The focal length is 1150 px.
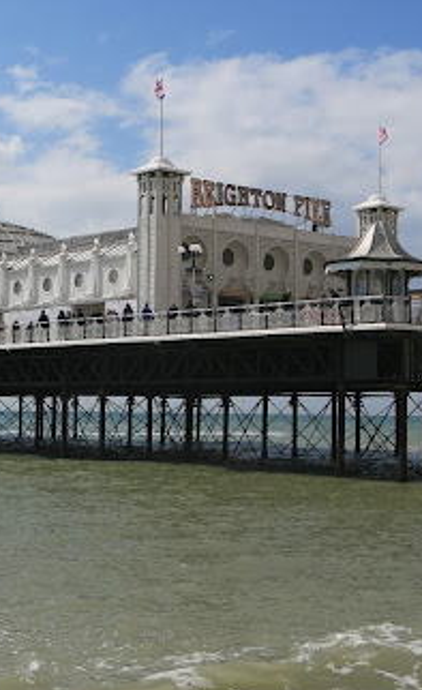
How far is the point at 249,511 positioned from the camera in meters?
31.3

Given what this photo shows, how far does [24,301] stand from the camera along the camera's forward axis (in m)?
63.7

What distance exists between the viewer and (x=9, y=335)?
53155mm

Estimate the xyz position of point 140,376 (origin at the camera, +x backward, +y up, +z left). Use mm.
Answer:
(-50925, -1378, 3132)

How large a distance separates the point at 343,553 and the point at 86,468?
1025 inches

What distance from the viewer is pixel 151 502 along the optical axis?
33600 millimetres

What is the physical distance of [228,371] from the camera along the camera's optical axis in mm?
48265

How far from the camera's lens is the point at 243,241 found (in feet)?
187

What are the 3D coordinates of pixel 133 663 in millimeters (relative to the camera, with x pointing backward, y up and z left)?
(-13825, -3829, 929)

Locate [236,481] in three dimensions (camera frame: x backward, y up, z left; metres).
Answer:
(-41.45, -4.88, -0.91)

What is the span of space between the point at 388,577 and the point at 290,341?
21529 millimetres

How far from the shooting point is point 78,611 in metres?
16.9

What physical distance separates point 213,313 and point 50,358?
13116mm

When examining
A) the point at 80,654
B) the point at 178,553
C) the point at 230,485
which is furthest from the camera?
the point at 230,485

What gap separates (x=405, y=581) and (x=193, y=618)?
16.9 feet

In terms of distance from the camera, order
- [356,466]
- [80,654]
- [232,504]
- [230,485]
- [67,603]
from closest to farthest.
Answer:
[80,654] < [67,603] < [232,504] < [230,485] < [356,466]

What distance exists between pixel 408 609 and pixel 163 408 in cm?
4693

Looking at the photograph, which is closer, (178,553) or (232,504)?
(178,553)

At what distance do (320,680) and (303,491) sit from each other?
24191 mm

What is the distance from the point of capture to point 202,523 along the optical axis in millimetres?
28087

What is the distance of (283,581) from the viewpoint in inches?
784

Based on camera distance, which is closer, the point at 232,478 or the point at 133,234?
the point at 232,478

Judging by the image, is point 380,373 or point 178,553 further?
point 380,373
